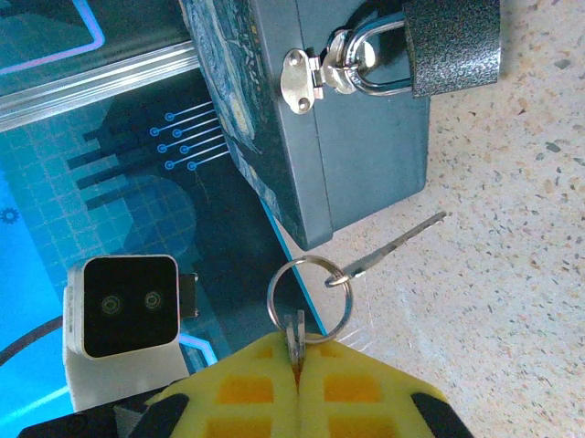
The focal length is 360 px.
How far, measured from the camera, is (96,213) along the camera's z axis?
0.673 meters

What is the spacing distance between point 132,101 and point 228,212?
29.3 centimetres

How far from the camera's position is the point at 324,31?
12.3 cm

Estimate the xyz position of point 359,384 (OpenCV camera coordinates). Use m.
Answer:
(0.013, 0.032, 0.070)

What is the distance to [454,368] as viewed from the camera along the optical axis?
246 millimetres

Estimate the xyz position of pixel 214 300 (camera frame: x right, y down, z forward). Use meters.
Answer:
(-0.155, 0.152, 0.696)

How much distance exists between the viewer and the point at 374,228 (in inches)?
10.77

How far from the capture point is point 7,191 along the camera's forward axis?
2.120 feet

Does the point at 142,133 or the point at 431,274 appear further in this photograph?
the point at 142,133

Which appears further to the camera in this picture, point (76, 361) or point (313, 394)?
point (76, 361)

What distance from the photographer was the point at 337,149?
5.96 inches

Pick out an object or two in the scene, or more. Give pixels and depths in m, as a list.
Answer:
- box (366, 155): 0.161 m
- padlock (454, 46): 0.116 m

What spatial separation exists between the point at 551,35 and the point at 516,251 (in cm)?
8.5

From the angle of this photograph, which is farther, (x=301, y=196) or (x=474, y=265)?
(x=474, y=265)

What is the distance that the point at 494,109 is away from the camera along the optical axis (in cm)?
13.3

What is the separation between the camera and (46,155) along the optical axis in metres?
0.665

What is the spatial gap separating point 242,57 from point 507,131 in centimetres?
10.5

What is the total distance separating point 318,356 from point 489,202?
11.8cm
